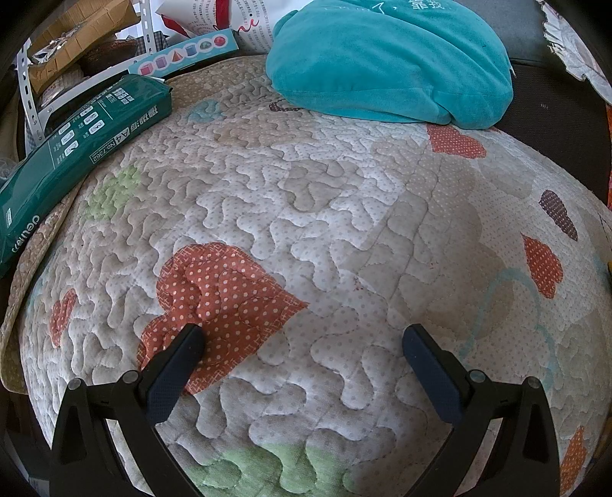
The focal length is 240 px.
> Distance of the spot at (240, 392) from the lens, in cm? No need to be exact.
9 centimeters.
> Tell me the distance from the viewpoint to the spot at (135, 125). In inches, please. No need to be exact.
8 inches.
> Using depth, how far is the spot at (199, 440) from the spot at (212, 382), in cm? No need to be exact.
3 centimeters.
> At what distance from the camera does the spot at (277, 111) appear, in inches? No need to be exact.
10 inches.
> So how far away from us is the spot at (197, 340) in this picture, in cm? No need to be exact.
9 centimeters.
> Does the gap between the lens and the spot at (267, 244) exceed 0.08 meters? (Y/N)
Y.
